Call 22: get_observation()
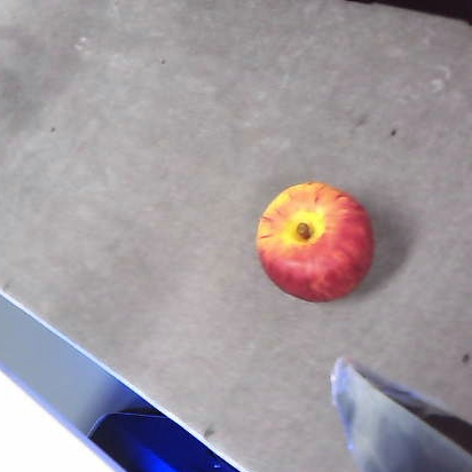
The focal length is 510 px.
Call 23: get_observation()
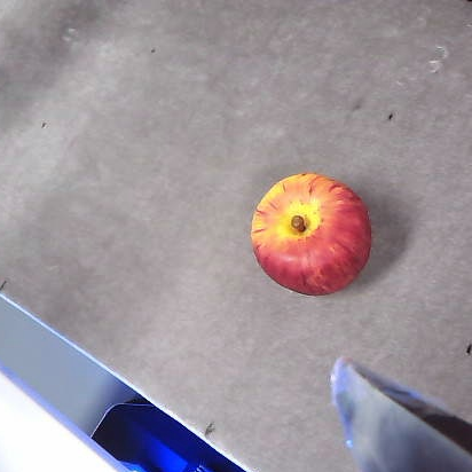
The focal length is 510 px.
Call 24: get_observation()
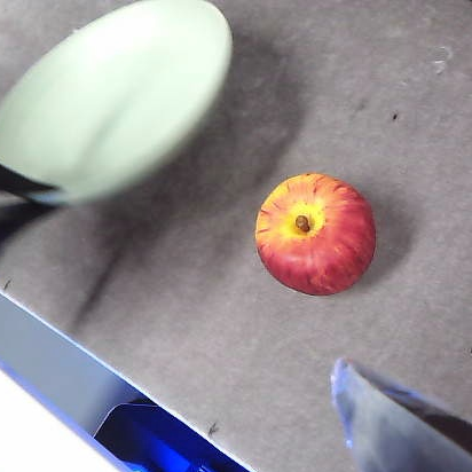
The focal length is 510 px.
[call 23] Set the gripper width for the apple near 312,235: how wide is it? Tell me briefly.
Somewhere near 6.6 cm.
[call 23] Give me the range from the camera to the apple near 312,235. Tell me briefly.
Approximately 29.4 cm.
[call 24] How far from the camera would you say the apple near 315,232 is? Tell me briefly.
29.5 cm.
